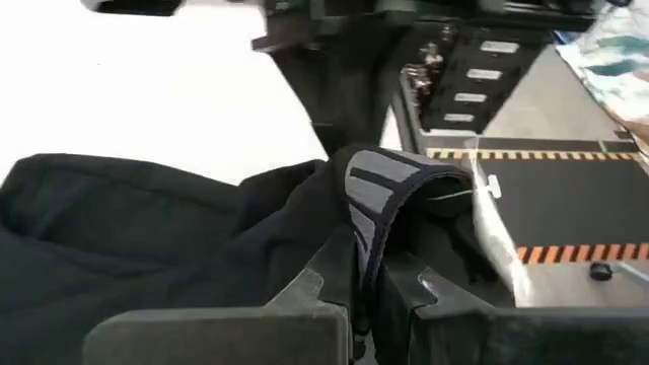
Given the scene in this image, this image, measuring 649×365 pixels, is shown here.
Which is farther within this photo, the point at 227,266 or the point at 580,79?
the point at 580,79

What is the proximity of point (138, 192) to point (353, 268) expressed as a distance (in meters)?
0.20

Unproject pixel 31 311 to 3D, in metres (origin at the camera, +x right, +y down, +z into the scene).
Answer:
(-0.163, 0.070, 0.180)

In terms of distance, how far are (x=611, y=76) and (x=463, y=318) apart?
256.2cm

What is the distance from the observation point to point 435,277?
70 mm

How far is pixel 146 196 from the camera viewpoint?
22.8cm

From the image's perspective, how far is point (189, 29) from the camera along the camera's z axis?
1.169 feet

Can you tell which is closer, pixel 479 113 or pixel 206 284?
pixel 206 284

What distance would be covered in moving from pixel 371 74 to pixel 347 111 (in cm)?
1.9

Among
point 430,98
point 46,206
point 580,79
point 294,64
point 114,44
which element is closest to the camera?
point 294,64

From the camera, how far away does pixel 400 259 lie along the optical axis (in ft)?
0.26

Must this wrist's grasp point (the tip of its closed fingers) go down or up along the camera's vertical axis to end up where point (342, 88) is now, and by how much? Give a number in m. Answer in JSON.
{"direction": "up", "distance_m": 0.062}

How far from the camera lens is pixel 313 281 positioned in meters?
0.07

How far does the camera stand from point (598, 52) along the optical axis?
1975 mm

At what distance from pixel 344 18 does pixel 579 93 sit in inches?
88.97

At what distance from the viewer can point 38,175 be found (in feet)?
0.74

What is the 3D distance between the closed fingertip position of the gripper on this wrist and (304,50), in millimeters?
86

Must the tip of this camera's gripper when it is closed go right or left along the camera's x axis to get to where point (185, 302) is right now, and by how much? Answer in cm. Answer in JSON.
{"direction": "left", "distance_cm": 9.1}

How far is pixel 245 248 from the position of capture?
0.19 metres

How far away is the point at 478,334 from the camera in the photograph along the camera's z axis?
38 mm

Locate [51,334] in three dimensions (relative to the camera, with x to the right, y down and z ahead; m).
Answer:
(-0.148, 0.079, 0.174)

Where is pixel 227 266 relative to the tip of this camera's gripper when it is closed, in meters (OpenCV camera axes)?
(-0.069, 0.028, 0.083)

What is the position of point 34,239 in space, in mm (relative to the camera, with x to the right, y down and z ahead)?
(-186, 34, 206)

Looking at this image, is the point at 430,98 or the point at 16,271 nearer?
the point at 16,271

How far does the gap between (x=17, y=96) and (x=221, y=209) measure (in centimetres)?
22.1

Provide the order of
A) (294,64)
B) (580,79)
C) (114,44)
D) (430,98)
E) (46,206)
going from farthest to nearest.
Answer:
(580,79) > (430,98) > (114,44) > (46,206) > (294,64)

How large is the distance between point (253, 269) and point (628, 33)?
2530 mm
